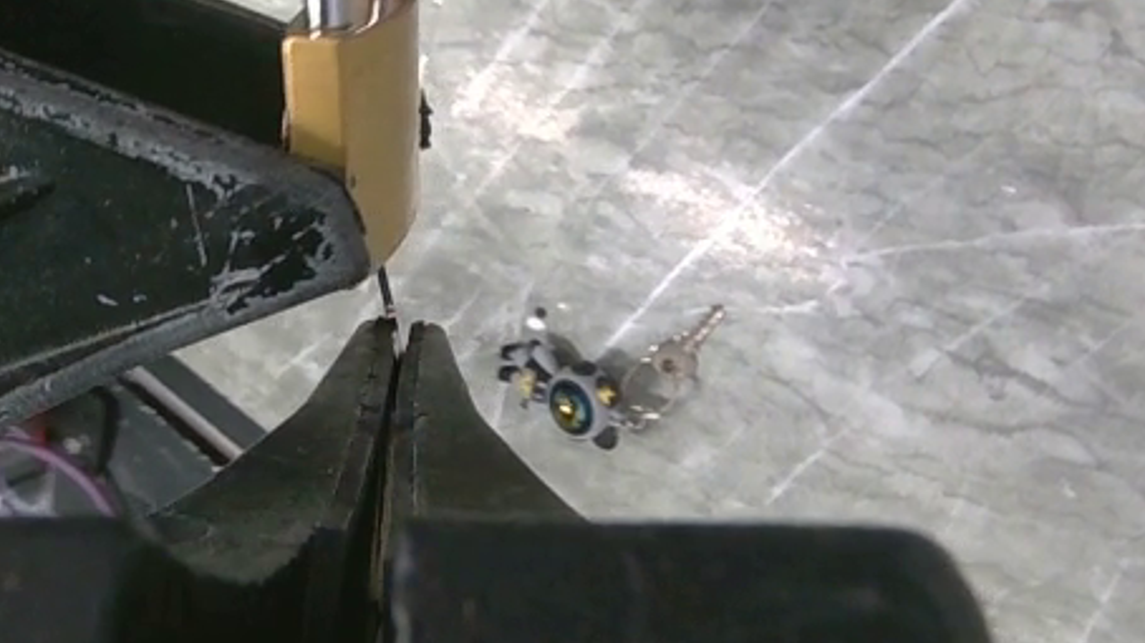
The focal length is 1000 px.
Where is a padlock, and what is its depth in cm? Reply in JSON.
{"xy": [354, 36], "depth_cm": 10.9}
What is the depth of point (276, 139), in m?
0.148
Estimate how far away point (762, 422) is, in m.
0.339
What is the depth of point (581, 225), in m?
0.370
